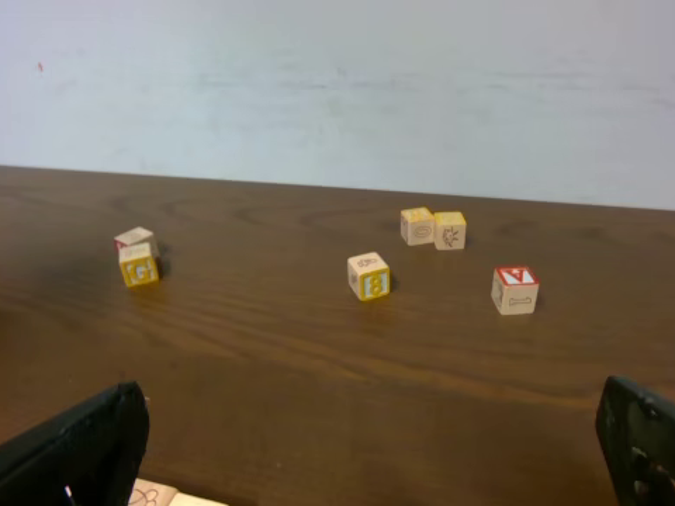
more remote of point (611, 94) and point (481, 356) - Point (611, 94)
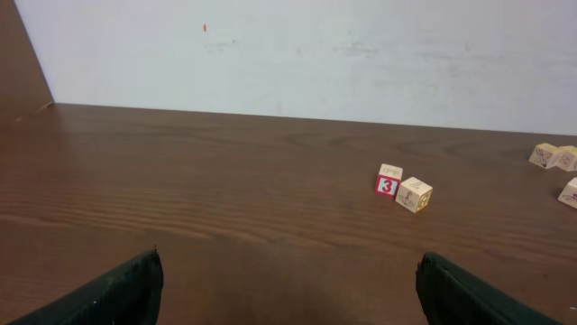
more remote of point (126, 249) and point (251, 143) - Point (251, 143)
